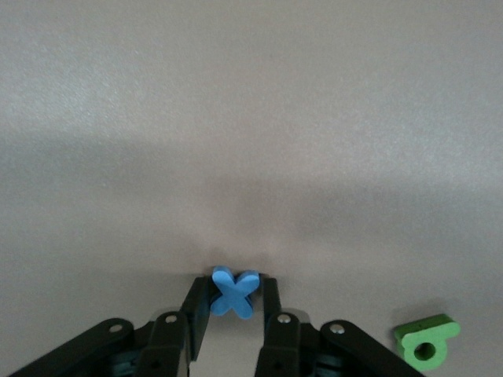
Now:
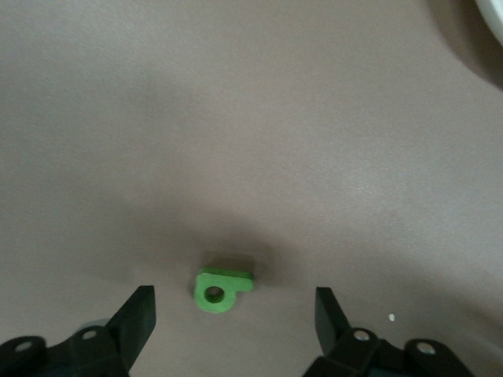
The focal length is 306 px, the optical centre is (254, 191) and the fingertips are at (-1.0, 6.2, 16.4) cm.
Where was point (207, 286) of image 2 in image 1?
[414, 346]
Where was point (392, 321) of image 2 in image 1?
out of view
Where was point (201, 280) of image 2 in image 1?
[407, 343]
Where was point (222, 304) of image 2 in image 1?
[435, 357]
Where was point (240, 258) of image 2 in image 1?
[428, 303]
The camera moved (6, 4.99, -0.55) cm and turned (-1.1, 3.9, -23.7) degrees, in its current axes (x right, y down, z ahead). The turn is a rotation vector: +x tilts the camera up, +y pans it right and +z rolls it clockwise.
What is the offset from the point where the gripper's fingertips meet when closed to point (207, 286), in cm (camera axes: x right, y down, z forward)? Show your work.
Match in image 1: (414, 346)
Lens distortion: small
Corrected for the turn = (414, 346) rotated by (1.1, -3.9, 23.7) degrees = (316, 380)
Parallax in x = 316 − 207 = 109 px
Pixels from centre = 316 − 254 = 62 px
Depth = (focal length × move right − pixels from centre × move ahead) ÷ parallax = (306 × 6 − 62 × (-0.55)) ÷ 109 = (1836 − (-34.1)) ÷ 109 = 1870.1 ÷ 109 = 17.2 cm
Right of the camera = (x − centre x) × depth ÷ focal length = (207 − 254) × 17.2 ÷ 306 = -2.6 cm
Down from the camera = (y − centre y) × depth ÷ focal length = (286 − 191) × 17.2 ÷ 306 = 5.3 cm
From the fingertips = (right, down, depth) − fingertips = (-2.6, 5.3, 17.2) − (-1.0, 6.2, 16.4) = (-1.6, -0.9, 0.8) cm
Would the fingertips close on that exact spot? maybe
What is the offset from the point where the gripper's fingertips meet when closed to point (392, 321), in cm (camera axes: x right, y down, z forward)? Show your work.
Match in image 1: out of view, so can't triangulate
Depth by eye ≈ 18.6 cm
Right of the camera = (x − centre x) × depth ÷ focal length = (392 − 254) × 18.6 ÷ 306 = 8.4 cm
Down from the camera = (y − centre y) × depth ÷ focal length = (321 − 191) × 18.6 ÷ 306 = 7.9 cm
From the fingertips = (right, down, depth) − fingertips = (8.4, 7.9, 18.6) − (-1.0, 6.2, 16.4) = (9.4, 1.7, 2.2) cm
Would the fingertips close on that exact spot? no
